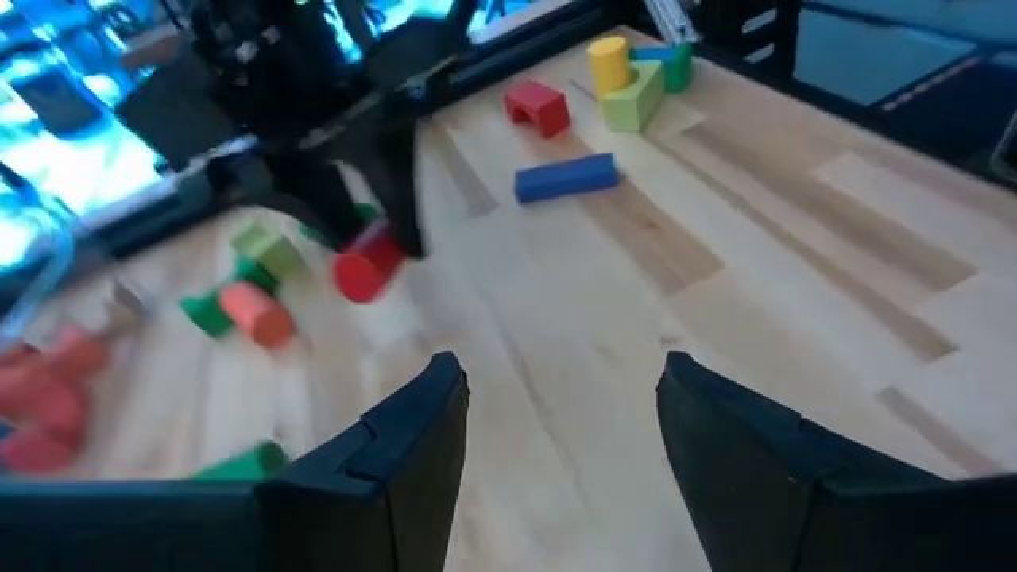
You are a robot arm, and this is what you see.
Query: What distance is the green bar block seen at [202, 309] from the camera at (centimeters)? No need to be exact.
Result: 38 cm
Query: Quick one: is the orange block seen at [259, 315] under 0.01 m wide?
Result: no
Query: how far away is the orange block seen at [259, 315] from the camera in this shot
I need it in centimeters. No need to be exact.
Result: 35 cm
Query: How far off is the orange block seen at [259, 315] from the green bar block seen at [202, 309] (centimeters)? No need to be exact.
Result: 6 cm
